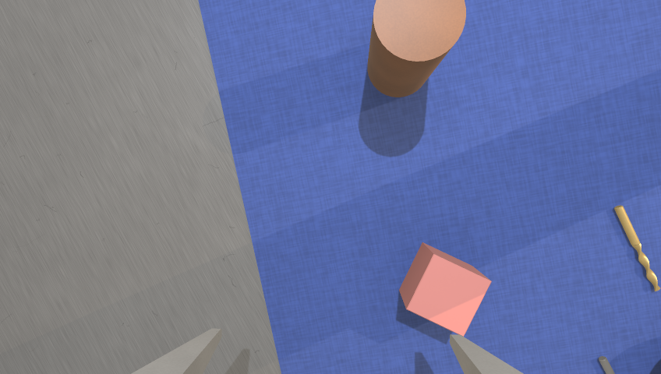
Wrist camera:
With the cylinder at <411, 41> as zero, what's the depth of the cube at <443, 289>? Report lengths in centimeters. Just the number.

4.4

Where along the depth axis is the spot at pixel <369, 252>, counting from the camera? Report lengths in centimeters. Just the number.

23.9

How far does the camera sit from the spot at pixel <237, 58>? Report lengths in centimeters. Just the number.

23.9

Looking at this photo, what's the depth of the spot at pixel <283, 70>? Report lengths in centimeters. Just the number.

23.8

Depth to the spot at pixel <91, 94>, please. Report lengths in centimeters. Just the number.

24.8

Let me know the depth of the spot at pixel <341, 19>. Report lengths in centimeters. Just the number.

23.4

What distance is there between the cube at <443, 289> and the spot at pixel <91, 94>? Report lengths in centimeters. Just the number.

25.9

